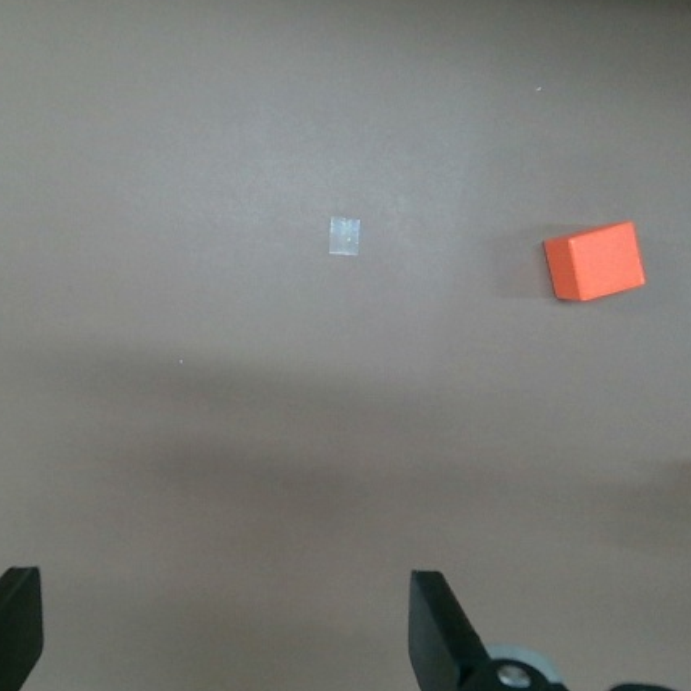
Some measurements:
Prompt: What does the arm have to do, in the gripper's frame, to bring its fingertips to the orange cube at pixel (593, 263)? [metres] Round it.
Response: The gripper should go 0.25 metres to the right, 0.10 metres up and 0.31 metres forward.

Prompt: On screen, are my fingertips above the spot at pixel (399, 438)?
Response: No.

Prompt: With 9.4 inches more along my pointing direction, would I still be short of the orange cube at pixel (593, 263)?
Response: yes

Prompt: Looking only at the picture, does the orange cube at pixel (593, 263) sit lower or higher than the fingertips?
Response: In the picture, the orange cube at pixel (593, 263) appears higher than the fingertips.

